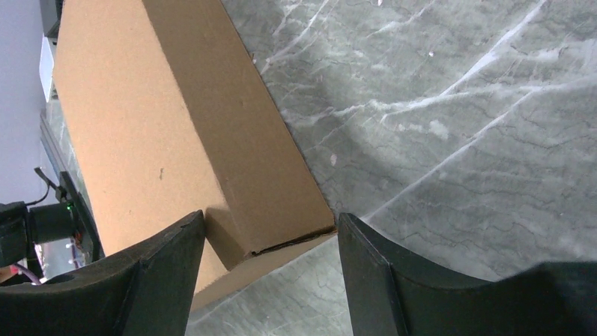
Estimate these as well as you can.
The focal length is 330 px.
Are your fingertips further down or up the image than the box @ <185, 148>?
The fingertips are further down in the image.
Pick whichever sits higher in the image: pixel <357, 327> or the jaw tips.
The jaw tips are higher in the image.
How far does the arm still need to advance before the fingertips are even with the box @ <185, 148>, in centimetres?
2.7 cm along the approach axis.
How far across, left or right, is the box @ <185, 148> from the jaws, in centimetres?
4.1 cm left, roughly.
